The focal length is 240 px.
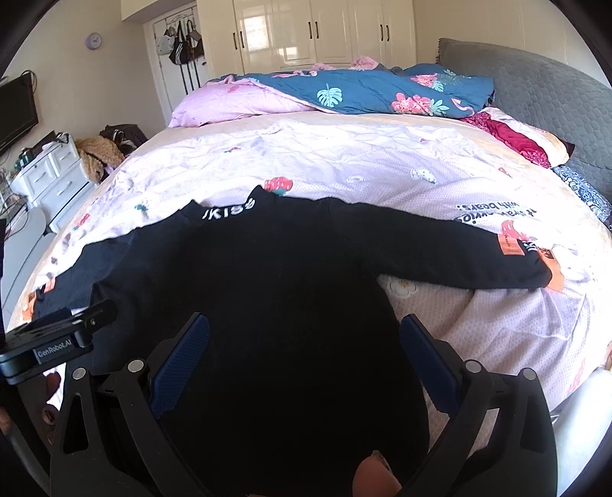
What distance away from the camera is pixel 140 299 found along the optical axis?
0.826 feet

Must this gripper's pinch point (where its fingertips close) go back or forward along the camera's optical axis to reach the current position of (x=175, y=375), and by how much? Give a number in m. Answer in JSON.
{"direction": "back", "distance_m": 0.057}

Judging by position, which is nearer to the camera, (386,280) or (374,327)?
(374,327)

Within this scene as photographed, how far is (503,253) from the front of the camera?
254 millimetres

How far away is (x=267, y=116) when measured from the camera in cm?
94.1

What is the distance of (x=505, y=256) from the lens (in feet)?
0.813

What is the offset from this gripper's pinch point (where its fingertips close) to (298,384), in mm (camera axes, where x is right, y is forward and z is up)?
(-6, 45, -75)

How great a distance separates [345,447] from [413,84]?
3.950ft

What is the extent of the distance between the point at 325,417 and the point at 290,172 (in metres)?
0.435

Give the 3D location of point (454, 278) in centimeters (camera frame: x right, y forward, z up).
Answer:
(17.1, 22.7, -3.1)

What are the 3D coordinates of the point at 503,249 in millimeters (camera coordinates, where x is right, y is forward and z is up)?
(300, 260, 3)

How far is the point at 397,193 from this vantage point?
37.4 cm

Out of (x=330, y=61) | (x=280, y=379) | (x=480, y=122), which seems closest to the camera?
(x=280, y=379)

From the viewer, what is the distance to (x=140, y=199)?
1.493 ft

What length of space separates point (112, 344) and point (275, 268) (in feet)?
0.768

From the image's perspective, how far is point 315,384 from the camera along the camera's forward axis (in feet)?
0.564

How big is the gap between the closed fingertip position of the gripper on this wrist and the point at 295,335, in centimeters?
9.0

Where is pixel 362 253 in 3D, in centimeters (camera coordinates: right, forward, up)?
(6.9, 27.0, -0.3)

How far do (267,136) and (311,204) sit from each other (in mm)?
413

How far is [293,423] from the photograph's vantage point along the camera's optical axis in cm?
15.0

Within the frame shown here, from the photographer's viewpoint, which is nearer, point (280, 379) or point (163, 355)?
point (163, 355)

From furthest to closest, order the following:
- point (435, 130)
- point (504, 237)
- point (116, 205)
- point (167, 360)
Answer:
1. point (435, 130)
2. point (116, 205)
3. point (504, 237)
4. point (167, 360)

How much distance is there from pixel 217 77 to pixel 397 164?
257.0cm

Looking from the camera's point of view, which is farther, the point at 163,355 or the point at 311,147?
the point at 311,147

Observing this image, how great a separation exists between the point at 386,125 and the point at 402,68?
7.528ft

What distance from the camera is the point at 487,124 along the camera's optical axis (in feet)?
2.499

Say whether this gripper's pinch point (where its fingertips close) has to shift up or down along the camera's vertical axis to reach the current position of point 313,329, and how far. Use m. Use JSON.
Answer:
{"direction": "down", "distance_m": 0.036}
